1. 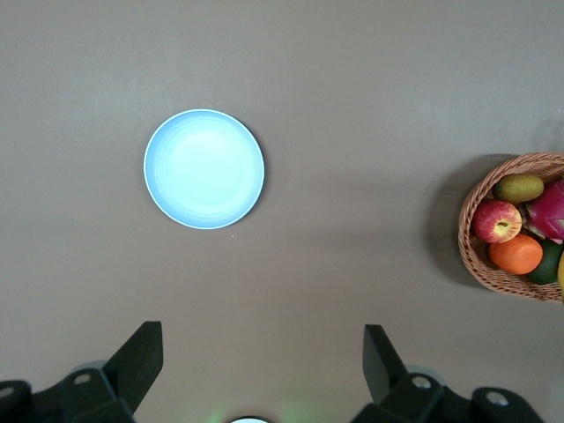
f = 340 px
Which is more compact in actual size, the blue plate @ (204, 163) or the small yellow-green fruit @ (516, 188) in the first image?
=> the small yellow-green fruit
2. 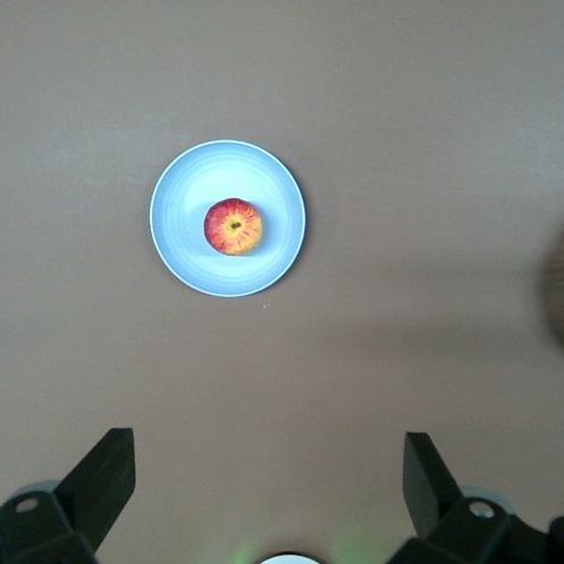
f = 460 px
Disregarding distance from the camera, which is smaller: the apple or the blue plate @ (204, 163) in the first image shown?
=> the apple
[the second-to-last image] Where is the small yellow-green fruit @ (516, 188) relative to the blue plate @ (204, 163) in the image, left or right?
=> right
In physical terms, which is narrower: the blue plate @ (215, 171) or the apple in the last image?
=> the apple
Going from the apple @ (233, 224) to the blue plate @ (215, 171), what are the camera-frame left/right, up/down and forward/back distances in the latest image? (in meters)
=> 0.030 metres left, then 0.075 metres up, then 0.047 metres forward
